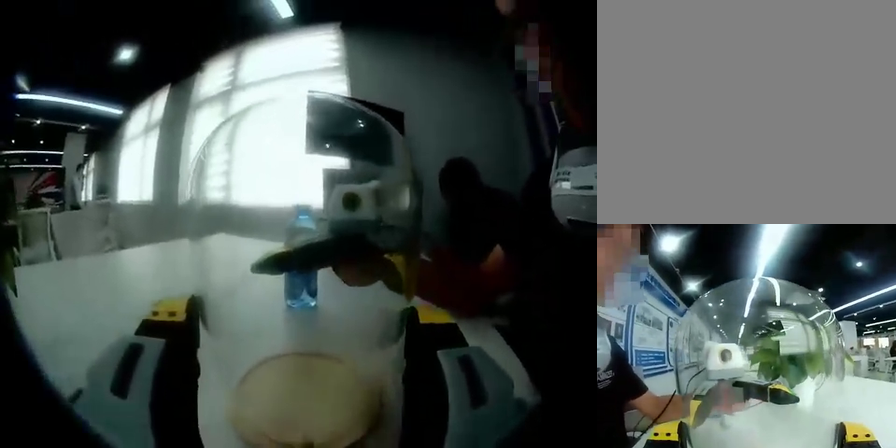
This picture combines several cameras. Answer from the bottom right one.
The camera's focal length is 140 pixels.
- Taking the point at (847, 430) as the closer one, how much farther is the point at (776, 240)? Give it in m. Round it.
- 2.0 meters
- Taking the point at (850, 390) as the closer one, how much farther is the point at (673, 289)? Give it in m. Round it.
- 2.5 meters
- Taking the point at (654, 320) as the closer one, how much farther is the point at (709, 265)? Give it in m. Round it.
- 0.5 meters
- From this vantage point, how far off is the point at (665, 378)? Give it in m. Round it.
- 2.5 meters
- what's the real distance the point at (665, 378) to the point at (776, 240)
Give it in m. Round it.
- 3.3 meters
